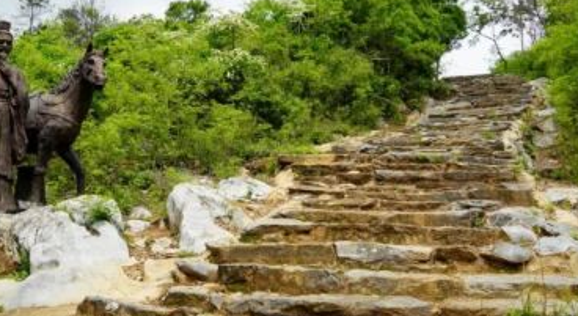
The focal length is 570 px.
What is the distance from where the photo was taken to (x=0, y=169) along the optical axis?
5.50 m

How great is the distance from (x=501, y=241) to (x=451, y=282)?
102cm

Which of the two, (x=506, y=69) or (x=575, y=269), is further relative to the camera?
(x=506, y=69)

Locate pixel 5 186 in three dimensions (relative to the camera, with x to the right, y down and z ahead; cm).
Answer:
(-285, 28, 556)

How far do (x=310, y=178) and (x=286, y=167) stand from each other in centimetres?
59

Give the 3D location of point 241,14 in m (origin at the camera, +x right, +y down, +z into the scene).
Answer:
(-1.04, -3.09, 12.12)

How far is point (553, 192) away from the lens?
23.6 ft

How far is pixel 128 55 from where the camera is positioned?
8482 millimetres

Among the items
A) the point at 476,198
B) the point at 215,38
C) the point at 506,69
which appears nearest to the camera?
the point at 476,198

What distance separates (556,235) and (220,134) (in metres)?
4.62

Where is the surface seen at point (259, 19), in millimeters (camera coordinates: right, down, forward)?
(-667, -3137, 12779)

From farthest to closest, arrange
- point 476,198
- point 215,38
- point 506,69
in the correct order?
point 506,69, point 215,38, point 476,198

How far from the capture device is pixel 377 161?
8.02 m

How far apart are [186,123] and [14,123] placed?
8.81 feet

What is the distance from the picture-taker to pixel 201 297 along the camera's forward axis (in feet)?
12.8

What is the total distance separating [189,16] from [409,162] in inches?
471

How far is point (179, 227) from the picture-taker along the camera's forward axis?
5.51m

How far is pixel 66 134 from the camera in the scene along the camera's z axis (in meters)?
5.82

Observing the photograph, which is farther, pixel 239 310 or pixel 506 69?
pixel 506 69

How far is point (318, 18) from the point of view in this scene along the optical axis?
12851mm

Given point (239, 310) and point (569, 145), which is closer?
point (239, 310)

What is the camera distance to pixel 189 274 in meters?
4.41

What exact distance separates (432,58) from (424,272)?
11.2 metres
